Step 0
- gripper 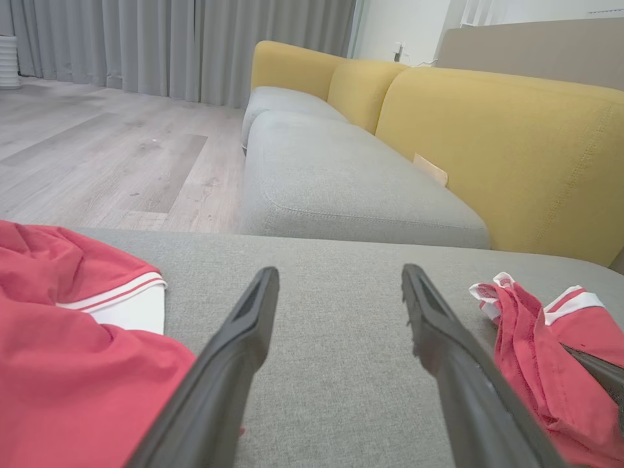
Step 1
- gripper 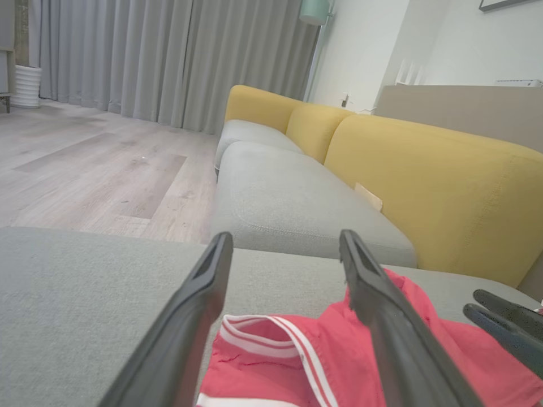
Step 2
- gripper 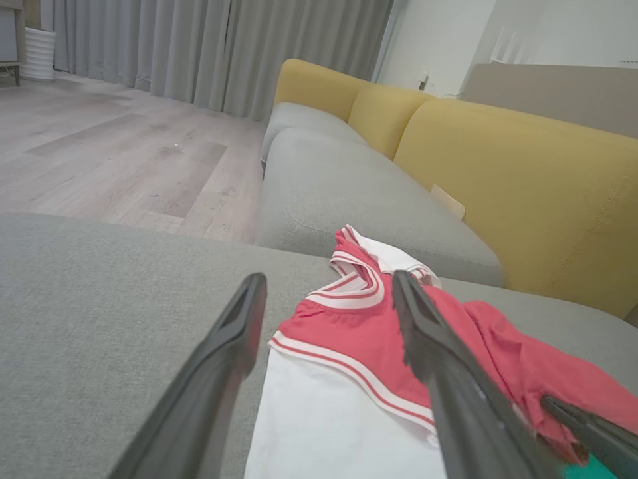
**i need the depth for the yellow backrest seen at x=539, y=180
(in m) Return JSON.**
{"result_m": 0.771}

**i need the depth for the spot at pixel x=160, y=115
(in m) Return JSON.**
{"result_m": 2.551}

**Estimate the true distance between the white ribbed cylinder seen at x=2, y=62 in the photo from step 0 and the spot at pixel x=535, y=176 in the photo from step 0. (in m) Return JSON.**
{"result_m": 3.384}

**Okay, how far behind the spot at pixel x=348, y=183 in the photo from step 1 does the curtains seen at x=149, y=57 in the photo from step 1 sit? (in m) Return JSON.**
{"result_m": 1.895}

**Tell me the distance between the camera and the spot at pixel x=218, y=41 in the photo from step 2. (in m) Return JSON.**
{"result_m": 3.186}

